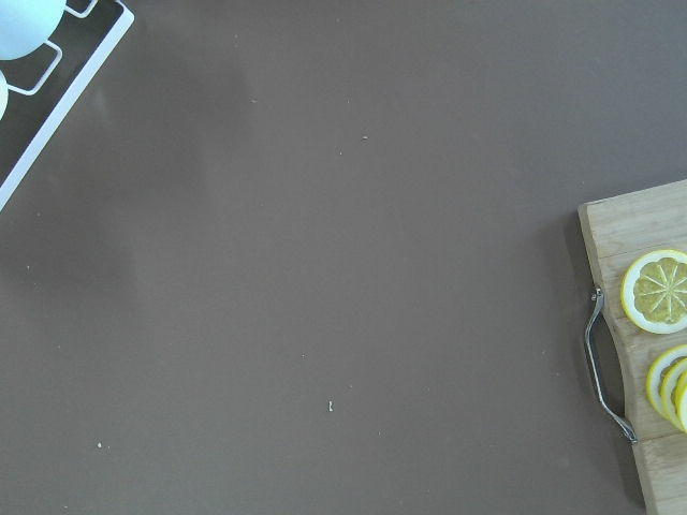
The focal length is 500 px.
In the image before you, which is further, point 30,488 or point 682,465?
point 30,488

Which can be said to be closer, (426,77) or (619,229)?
(619,229)

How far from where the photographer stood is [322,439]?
382 millimetres

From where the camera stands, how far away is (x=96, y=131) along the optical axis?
0.392 meters

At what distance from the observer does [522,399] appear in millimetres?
373

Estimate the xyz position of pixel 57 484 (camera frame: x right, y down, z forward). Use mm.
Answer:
(-228, 178, 395)

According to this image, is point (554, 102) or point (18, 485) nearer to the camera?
point (554, 102)

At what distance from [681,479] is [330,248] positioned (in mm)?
299

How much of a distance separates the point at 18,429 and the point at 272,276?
23.9 centimetres

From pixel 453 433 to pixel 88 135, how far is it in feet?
1.197

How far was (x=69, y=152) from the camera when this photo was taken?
1.291ft

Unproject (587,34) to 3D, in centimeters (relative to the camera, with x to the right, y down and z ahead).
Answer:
(18.1, -16.8, 36.9)

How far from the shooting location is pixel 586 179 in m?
0.370

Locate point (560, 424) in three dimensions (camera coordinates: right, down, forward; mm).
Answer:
(161, 122, 371)

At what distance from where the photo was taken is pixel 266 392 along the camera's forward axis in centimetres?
38.5

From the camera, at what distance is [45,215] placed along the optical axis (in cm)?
39.5

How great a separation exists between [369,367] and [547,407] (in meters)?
0.136

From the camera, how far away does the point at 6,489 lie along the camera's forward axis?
398mm

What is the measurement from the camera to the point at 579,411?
37.1 cm

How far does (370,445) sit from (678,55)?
37.0 centimetres

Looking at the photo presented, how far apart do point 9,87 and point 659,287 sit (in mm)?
492
